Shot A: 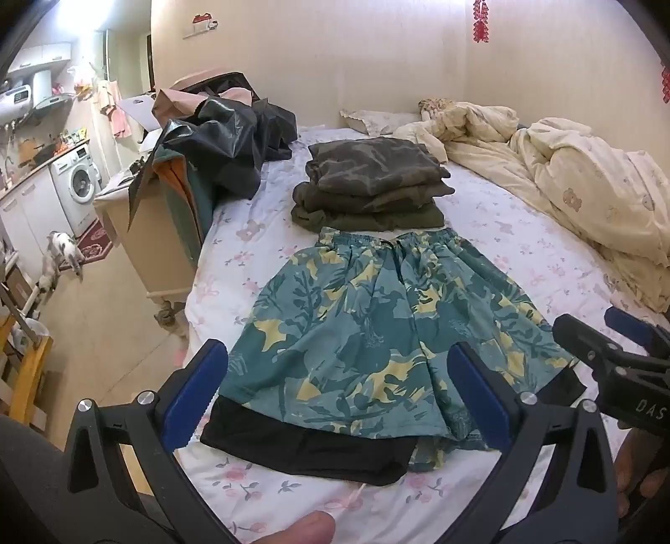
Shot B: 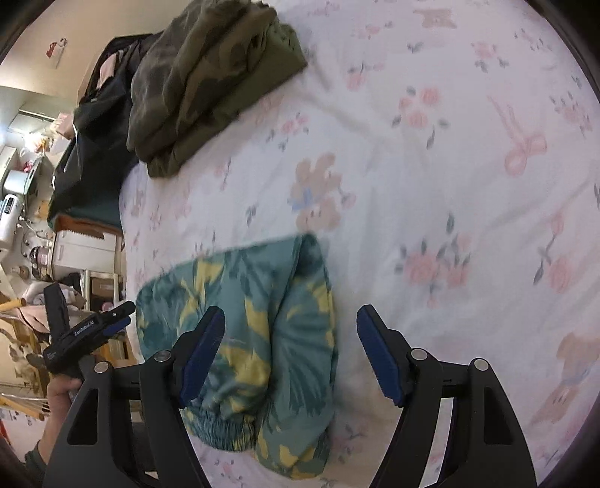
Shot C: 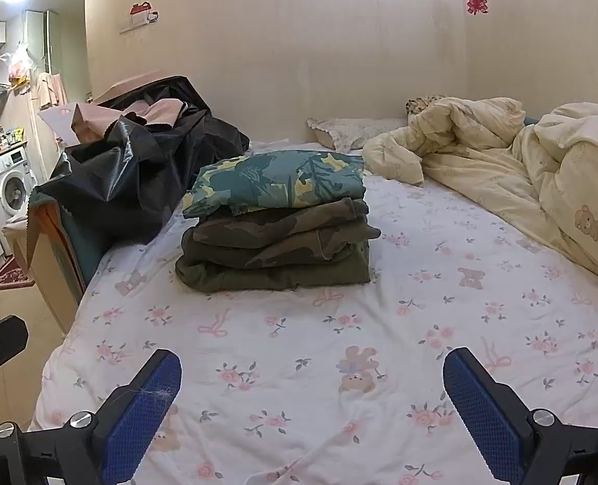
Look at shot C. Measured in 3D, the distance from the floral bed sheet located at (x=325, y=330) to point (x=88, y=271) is eighteen inches.
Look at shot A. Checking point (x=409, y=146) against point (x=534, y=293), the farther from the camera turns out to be point (x=409, y=146).
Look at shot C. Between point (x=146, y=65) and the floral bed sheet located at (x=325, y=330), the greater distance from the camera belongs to point (x=146, y=65).
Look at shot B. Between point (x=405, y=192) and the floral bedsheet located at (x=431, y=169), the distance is one inch.
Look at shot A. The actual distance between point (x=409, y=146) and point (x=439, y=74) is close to fifty-seven inches.
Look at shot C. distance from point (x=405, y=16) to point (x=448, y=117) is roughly thirty-seven inches
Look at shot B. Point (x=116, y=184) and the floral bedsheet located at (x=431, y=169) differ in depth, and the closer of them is the floral bedsheet located at (x=431, y=169).
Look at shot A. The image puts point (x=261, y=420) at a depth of nine inches.
